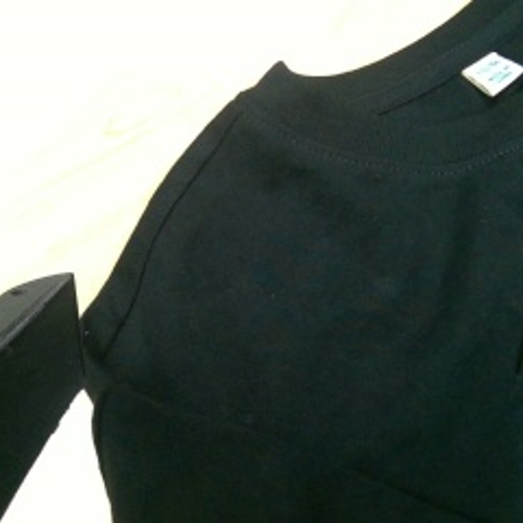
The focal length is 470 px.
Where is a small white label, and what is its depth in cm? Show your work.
Pixel: (493, 73)
Opposite edges: (481, 57), (505, 86)
Apparent size = √((505 - 481)² + (86 - 57)²) = 38 px
Real size ≈ 1.4 cm
Distance from the camera = focal length · real size / apparent size = 470 · 1.4 / 38 = 17.3 cm
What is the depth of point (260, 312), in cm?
14.0
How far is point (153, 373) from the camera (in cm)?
13.5
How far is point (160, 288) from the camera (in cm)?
14.5
